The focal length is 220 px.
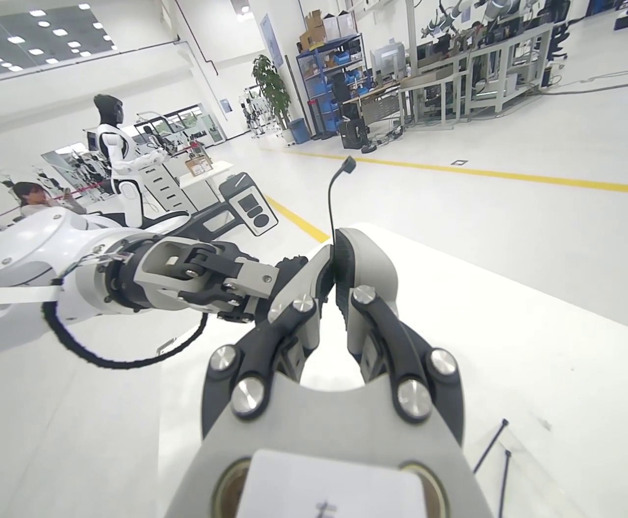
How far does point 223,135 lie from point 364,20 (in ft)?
13.88

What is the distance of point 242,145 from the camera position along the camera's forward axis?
19.239 ft

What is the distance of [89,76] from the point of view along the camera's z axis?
454.7 centimetres

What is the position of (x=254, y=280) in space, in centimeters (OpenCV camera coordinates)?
(-5.3, 2.6, 14.7)

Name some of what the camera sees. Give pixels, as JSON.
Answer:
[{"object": "zip tie", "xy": [330, 205]}]

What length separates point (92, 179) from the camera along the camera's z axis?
4.23 metres

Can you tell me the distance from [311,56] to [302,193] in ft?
10.20

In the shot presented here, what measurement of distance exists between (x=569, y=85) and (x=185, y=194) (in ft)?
18.46

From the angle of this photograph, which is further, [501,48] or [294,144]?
[294,144]

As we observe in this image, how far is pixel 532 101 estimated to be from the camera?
9.962 feet

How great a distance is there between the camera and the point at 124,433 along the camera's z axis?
118.2cm

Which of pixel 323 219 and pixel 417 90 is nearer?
pixel 323 219

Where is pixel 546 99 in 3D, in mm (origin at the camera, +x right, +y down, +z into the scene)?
(2886, -1932, 2946)

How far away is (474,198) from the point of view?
1743 millimetres

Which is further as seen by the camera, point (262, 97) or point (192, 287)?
point (262, 97)

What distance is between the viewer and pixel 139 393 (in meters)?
1.35

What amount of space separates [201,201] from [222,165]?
3.085 feet

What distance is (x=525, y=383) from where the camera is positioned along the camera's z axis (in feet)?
0.90
